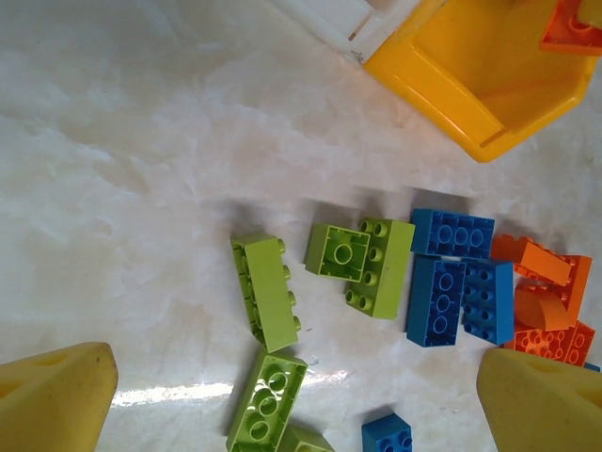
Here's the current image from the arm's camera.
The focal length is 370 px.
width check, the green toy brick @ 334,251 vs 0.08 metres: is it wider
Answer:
no
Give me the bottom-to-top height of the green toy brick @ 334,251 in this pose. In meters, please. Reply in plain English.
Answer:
As it sits, the green toy brick @ 334,251 is 0.024 metres tall.
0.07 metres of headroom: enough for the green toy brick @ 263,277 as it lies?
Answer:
yes
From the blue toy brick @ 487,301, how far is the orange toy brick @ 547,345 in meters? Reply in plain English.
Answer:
distance from the blue toy brick @ 487,301 to the orange toy brick @ 547,345 is roughly 0.102 metres
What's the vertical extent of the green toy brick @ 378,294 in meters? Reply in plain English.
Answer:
The green toy brick @ 378,294 stands 0.032 metres high.
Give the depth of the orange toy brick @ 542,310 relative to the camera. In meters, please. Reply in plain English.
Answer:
Along the camera's viewing axis, the orange toy brick @ 542,310 is 0.310 metres out.
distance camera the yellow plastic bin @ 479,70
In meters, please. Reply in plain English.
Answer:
The distance from the camera to the yellow plastic bin @ 479,70 comes out to 0.289 metres.
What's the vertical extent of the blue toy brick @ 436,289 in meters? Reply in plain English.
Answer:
As it sits, the blue toy brick @ 436,289 is 0.023 metres tall.
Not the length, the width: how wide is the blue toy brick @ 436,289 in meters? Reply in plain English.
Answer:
The blue toy brick @ 436,289 is roughly 0.038 metres across.
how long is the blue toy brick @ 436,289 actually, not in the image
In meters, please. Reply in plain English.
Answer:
The length of the blue toy brick @ 436,289 is about 0.064 metres.
